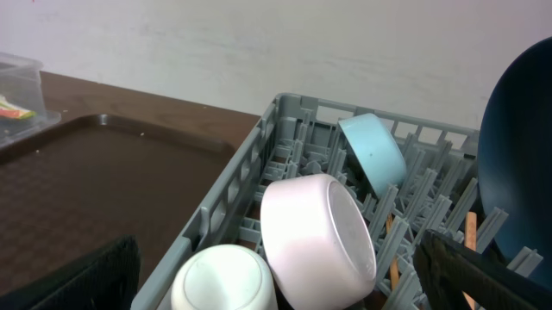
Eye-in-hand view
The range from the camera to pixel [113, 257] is 8.0 cm.
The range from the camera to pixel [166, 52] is 60.6 cm.
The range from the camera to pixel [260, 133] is 35.0 cm.
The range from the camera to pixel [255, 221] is 32.6 cm.
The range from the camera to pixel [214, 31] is 56.5 cm.
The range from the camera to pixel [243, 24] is 54.8 cm.
